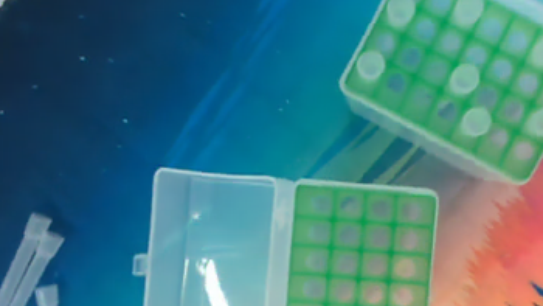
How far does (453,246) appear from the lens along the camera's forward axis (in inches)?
20.90

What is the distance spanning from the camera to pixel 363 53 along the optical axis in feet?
1.30

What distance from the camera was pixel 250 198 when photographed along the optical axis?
548 mm

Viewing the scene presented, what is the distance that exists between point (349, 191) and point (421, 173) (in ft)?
0.48

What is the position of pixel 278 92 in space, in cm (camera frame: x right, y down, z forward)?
(0.6, -4.7, 55.0)

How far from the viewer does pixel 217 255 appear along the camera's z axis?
549 millimetres

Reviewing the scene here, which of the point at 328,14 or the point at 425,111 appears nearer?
the point at 425,111

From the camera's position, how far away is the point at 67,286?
1.844ft

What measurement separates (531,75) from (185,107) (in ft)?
0.89

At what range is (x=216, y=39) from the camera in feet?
1.83

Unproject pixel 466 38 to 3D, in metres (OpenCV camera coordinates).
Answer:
(0.112, -0.066, 0.400)

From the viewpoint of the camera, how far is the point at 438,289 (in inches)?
20.91

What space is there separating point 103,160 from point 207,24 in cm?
13.4

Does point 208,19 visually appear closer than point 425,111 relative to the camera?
No

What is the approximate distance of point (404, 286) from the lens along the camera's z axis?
40.2 cm

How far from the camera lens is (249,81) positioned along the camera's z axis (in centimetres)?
55.3

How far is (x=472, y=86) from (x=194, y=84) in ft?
0.79

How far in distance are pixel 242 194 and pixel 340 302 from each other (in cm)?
16.6

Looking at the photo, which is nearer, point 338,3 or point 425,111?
point 425,111

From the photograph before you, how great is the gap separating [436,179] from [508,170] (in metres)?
0.13

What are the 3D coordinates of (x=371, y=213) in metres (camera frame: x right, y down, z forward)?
(0.058, 0.035, 0.405)
